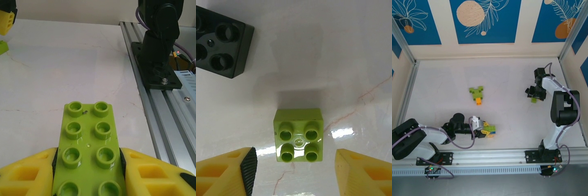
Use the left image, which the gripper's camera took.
* **the aluminium rail seen at (185, 105) distance along gripper axis:** 16.9 centimetres
* **depth of the long lime green lego brick seen at (87, 143):** 8.5 centimetres
* **jaw alignment to the long lime green lego brick seen at (87, 143):** left: 0.1 centimetres / up: 1.4 centimetres
* **the aluminium rail seen at (185, 105) lateral offset:** right: 16.3 centimetres
